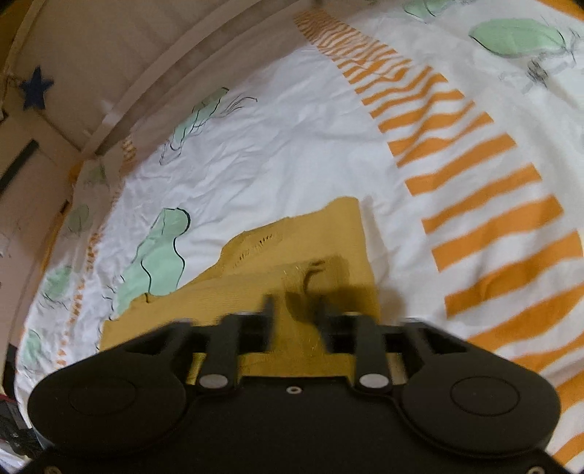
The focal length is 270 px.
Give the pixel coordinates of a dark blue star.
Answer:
[35, 91]

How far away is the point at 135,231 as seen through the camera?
51.3 cm

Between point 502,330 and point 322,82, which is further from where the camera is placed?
point 322,82

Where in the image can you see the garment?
(277, 288)

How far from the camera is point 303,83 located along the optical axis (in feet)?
1.257

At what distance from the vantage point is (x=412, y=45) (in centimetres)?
29.5

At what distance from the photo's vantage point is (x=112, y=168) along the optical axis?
0.951 m

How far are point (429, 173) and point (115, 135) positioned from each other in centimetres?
139.1

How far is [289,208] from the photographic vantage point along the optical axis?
257 millimetres

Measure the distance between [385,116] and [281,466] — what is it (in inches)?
11.17

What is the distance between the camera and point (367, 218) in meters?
0.201

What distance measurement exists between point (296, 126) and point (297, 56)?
0.964ft

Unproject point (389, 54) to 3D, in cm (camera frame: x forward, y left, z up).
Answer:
(31.3, -13.7, 26.8)

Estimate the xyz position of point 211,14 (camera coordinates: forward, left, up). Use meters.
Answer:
(0.687, 0.298, 0.797)

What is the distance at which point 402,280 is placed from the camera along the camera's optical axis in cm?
16.1

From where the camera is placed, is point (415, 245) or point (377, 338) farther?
point (415, 245)

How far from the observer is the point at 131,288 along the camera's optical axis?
1.311 feet

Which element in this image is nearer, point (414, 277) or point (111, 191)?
point (414, 277)

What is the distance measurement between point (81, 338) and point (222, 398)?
1.992 feet
